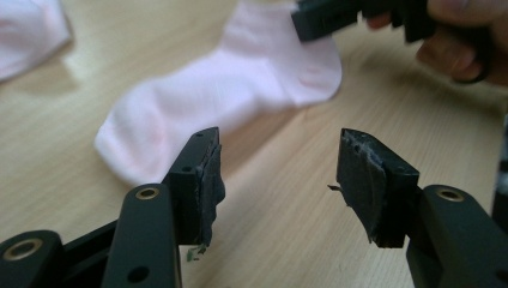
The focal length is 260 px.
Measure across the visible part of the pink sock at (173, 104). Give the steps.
True size ≈ 14.7 cm
Opposite edges: (96, 142), (299, 43)
Size in the image = √((299 − 96)² + (142 − 43)²) = 226 px
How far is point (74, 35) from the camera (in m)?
0.187
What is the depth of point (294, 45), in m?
0.190
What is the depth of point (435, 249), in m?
0.059
